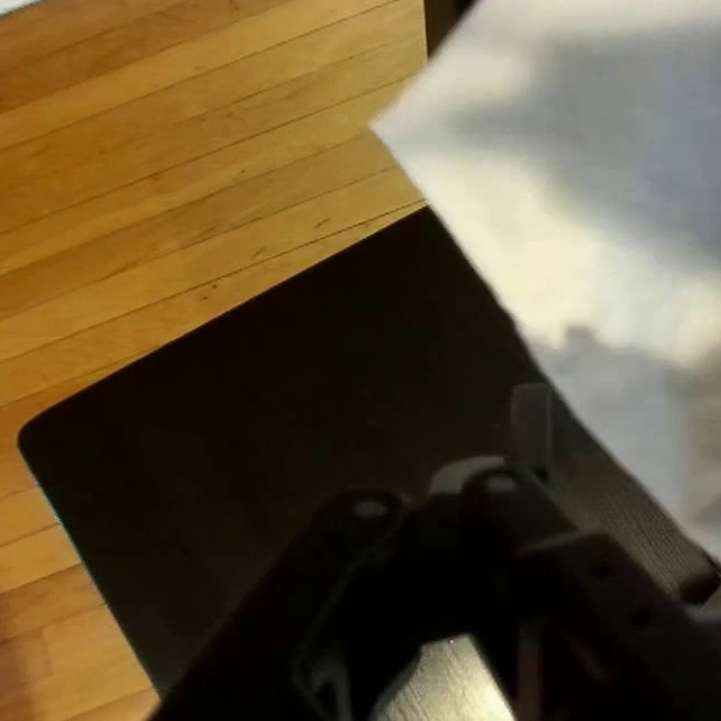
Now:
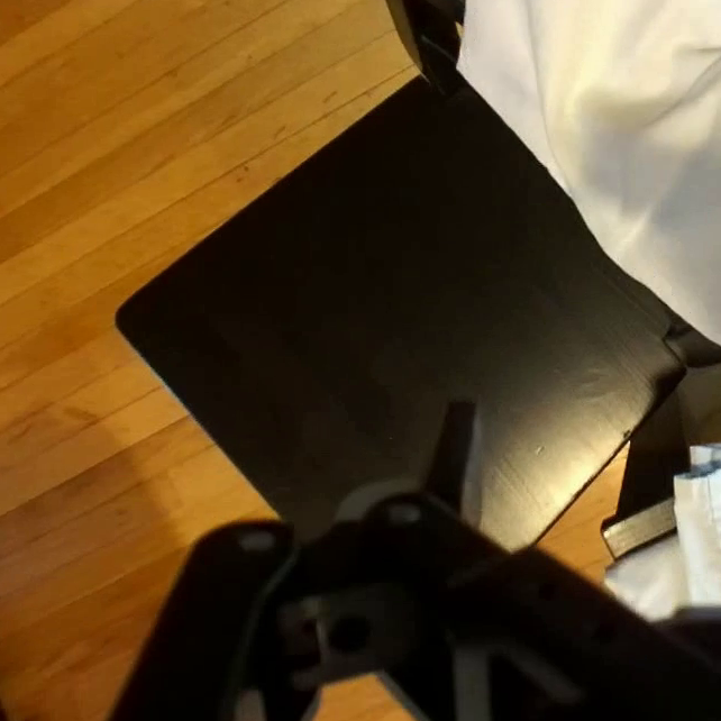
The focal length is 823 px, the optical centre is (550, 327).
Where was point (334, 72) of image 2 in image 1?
[331, 198]
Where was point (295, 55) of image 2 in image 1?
[292, 176]
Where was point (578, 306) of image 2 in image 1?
[596, 486]
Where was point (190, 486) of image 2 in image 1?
[66, 652]
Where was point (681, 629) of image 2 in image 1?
on the gripper
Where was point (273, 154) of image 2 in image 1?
[248, 275]
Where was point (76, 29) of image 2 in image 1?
[59, 119]
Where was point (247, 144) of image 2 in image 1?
[221, 260]
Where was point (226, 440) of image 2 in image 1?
[123, 608]
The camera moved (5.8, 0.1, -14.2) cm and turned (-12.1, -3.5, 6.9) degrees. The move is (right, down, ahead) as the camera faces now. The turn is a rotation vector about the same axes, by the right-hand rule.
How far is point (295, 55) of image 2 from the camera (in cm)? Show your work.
Match in image 1: (292, 176)
Lens distortion: small
Without the rotation = (292, 176) rotated by (12.1, 3.5, -6.9) degrees = (305, 23)
Parallax in y = 23 - 55 = -32 px
Pixels from centre = 23 - 327 = -304 px
Depth = (focal length * move down - pixels from centre * move ahead) / parallax = (823 * 0.1 - (-304) * (-14.2)) / (-32) = (82.3 - 4316.8) / (-32) = -4234.5 / (-32) = 132.3 cm
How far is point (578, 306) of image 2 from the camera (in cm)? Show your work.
Match in image 1: (596, 486)
Lens distortion: small
Without the rotation = (596, 486) rotated by (12.1, 3.5, -6.9) degrees = (654, 301)
Parallax in x = 654 - 578 = 76 px
Pixels from centre = 654 - 550 = 104 px
Depth = (focal length * move right - pixels from centre * move ahead) / parallax = (823 * 5.8 - 104 * (-14.2)) / 76 = (4773.4 - (-1476.8)) / 76 = 6250.2 / 76 = 82.2 cm
